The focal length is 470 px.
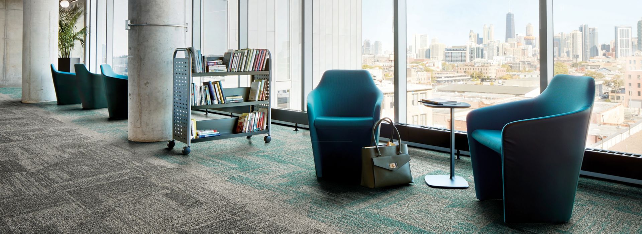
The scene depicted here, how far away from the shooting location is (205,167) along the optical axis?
3926 millimetres

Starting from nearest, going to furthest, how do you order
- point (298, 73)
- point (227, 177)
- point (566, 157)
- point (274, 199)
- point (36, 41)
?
point (566, 157) < point (274, 199) < point (227, 177) < point (298, 73) < point (36, 41)

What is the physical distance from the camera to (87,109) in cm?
800

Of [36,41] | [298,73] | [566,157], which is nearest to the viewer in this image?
[566,157]

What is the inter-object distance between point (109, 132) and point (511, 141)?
15.7ft

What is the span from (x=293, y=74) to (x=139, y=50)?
246 centimetres

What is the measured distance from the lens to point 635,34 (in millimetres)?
3564

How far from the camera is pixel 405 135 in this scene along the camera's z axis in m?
4.91

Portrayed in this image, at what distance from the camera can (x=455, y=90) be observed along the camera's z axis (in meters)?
4.77

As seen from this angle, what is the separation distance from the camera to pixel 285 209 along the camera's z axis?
2.81 metres

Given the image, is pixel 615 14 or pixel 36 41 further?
pixel 36 41

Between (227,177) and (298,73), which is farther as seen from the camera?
(298,73)

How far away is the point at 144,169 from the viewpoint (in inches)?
150

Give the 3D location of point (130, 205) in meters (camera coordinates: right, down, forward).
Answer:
(-1.16, 0.54, 2.86)

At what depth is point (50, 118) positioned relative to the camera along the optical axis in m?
6.87

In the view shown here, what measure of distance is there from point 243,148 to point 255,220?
2219 mm

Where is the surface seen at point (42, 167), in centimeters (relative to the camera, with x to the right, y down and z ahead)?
(-227, 41, 382)

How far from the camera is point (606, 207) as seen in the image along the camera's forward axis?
288cm

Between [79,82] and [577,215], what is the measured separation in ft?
25.4

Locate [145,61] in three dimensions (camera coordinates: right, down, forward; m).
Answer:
(-1.84, -0.58, 4.89)

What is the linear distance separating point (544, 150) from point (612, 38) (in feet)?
6.09

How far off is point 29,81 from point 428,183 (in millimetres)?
8523

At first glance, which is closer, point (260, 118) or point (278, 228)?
point (278, 228)
